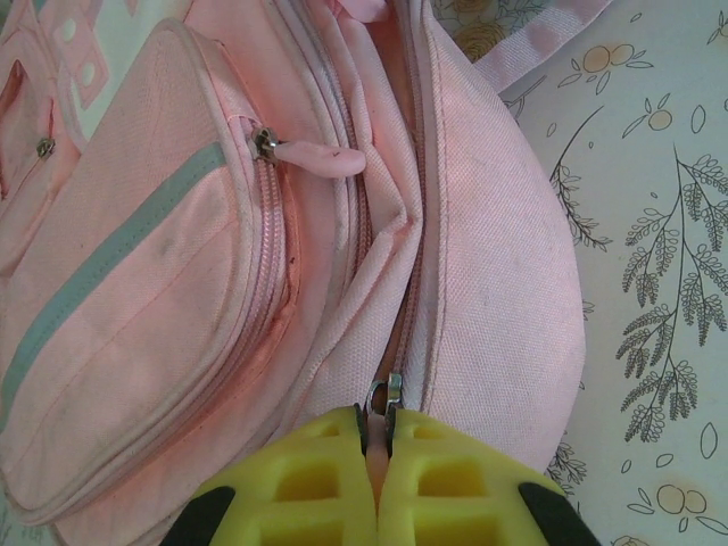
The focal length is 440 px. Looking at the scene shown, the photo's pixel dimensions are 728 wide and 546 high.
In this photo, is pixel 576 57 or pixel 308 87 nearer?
pixel 308 87

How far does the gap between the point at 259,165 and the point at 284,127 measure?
1.6cm

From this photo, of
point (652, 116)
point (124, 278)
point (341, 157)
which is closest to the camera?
point (341, 157)

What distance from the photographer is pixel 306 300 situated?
0.425 ft

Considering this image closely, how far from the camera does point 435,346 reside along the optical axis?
107mm

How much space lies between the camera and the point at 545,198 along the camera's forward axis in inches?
5.41

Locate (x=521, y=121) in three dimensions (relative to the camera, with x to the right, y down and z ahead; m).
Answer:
(0.073, -0.073, 0.210)

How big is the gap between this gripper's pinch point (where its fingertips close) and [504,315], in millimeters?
49

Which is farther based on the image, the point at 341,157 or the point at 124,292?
the point at 124,292

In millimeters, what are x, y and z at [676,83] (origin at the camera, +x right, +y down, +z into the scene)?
(123, -76, 175)

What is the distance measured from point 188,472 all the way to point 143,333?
1.87 inches

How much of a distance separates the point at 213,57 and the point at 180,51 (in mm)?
13

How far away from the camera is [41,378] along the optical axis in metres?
0.166

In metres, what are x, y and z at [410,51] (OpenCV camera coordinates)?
(0.013, -0.067, 0.133)

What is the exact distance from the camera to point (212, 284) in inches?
5.06

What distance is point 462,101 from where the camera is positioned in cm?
13.0

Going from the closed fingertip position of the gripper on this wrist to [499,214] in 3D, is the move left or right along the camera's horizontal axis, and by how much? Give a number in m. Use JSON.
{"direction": "right", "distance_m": 0.035}

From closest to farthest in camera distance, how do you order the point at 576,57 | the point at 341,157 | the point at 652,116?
the point at 341,157 < the point at 652,116 < the point at 576,57

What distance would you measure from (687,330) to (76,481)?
223 millimetres

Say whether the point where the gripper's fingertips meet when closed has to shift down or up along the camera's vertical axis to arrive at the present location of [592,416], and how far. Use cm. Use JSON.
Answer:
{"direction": "down", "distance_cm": 1.9}

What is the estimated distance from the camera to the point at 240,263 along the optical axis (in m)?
0.125

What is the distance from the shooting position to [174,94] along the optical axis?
0.501ft

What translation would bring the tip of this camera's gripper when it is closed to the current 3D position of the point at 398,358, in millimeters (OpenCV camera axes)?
(6, -14, 15)

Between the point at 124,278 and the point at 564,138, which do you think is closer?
the point at 124,278

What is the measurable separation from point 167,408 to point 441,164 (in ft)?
0.358

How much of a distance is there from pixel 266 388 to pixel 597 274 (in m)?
0.133

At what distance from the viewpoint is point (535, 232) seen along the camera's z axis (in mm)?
130
